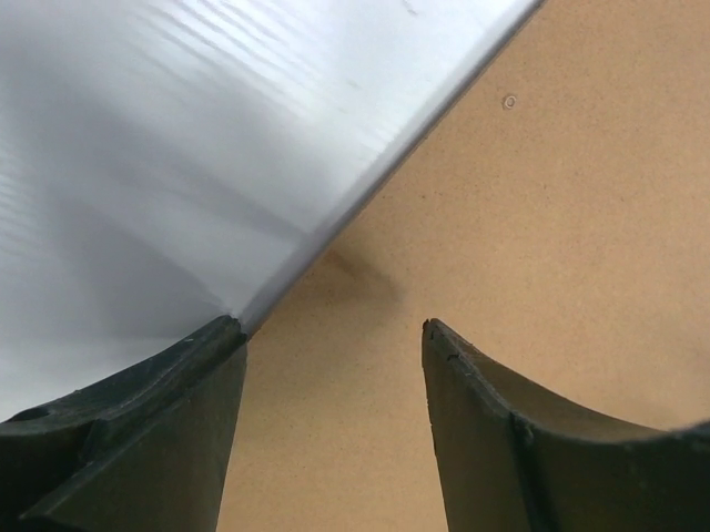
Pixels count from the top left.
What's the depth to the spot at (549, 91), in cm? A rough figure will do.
16 cm
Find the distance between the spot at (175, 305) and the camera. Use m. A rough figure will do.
0.14 m
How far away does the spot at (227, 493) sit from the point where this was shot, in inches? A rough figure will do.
7 in
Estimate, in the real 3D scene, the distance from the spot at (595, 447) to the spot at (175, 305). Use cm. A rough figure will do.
12 cm
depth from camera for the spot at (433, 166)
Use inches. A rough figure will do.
6 in
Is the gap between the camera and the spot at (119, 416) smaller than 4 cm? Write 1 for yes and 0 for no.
0
